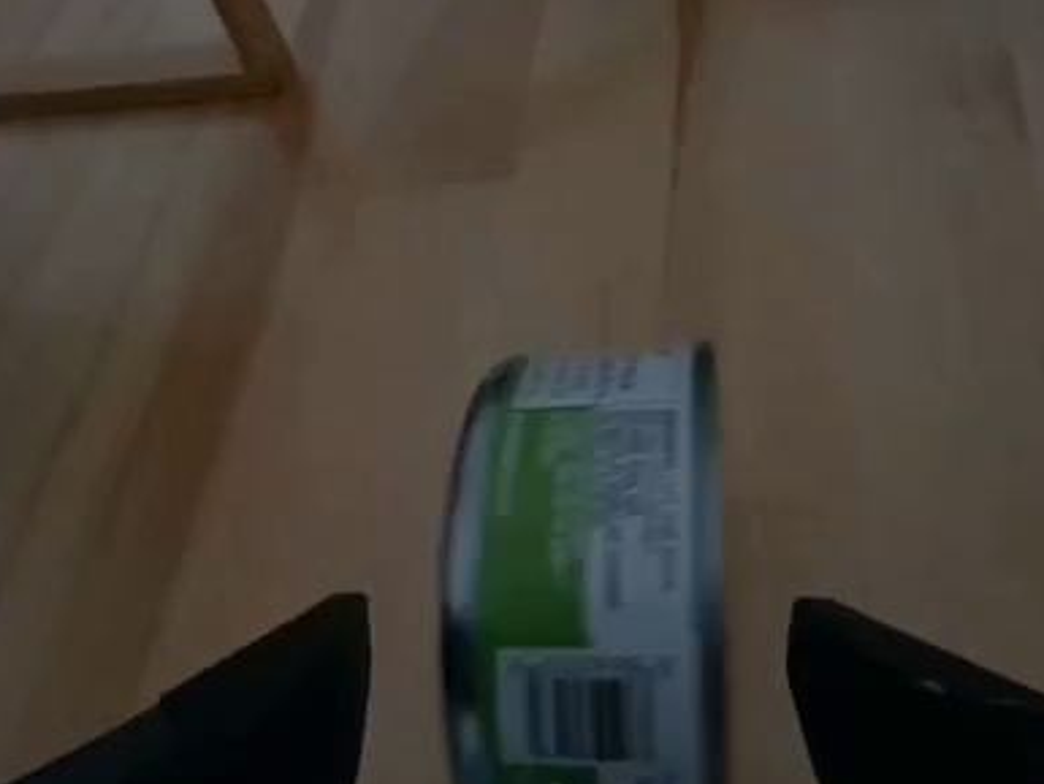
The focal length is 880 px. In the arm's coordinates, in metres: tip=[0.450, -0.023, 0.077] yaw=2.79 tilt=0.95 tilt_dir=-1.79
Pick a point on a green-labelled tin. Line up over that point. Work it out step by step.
Green-labelled tin: pixel (589, 619)
Going straight down, the gripper lands at: (594, 644)
Gap right in the image ~ 0.001 m
Gap up in the image ~ -0.002 m
Image right, in the arm's axes = (cos(yaw), sin(yaw)) = (cos(2.79), sin(2.79)) = (-0.939, 0.344)
Image up, in the arm's axes = (-sin(yaw), cos(yaw)) = (-0.344, -0.939)
Move = gap right * image right + gap up * image up = 0.001 * (-0.939, 0.344) + (-0.002) * (-0.344, -0.939) = (0.000, 0.002) m
Target = tip + move = (0.450, -0.023) + (0.000, 0.002) = (0.450, -0.021) m
Distance to move = sqrt(0.000**2 + 0.002**2) = 0.002 m
Lined up to begin with (within 0.02 m)? 0.002 < 0.02, so yes
